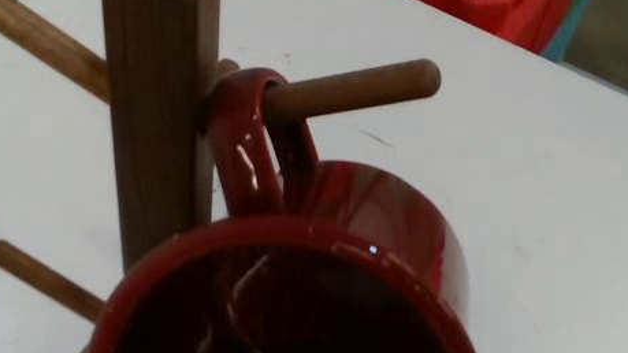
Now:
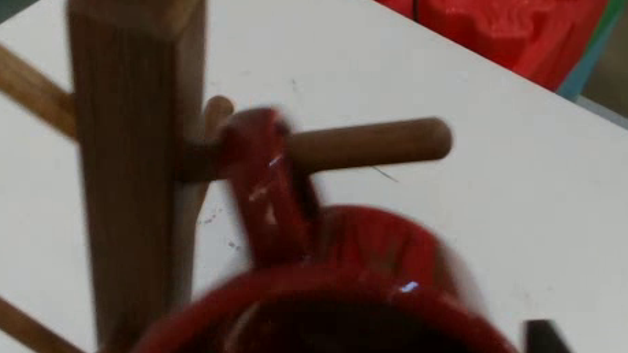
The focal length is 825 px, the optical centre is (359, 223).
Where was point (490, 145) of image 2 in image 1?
[478, 108]
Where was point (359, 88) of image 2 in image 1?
[348, 58]
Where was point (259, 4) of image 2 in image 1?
out of view
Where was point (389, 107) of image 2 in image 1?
hidden
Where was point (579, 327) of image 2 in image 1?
[569, 275]
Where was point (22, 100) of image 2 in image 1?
[58, 64]
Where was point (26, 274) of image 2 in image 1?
[41, 248]
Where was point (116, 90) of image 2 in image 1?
[146, 49]
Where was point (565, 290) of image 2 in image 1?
[555, 242]
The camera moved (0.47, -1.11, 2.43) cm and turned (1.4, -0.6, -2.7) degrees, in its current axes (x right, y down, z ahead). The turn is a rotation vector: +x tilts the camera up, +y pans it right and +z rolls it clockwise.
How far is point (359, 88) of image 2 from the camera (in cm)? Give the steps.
Match in image 1: (348, 58)
Lens distortion: small
Without the rotation = (348, 58) rotated by (-1.4, 0.6, 2.7) degrees = (364, 79)
Shift in y = 79 - 88 = -9 px, too small to triangulate
Depth ≈ 63.8 cm
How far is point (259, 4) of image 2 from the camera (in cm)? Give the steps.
Match in image 1: out of view, so can't triangulate
Depth ≈ 68.4 cm
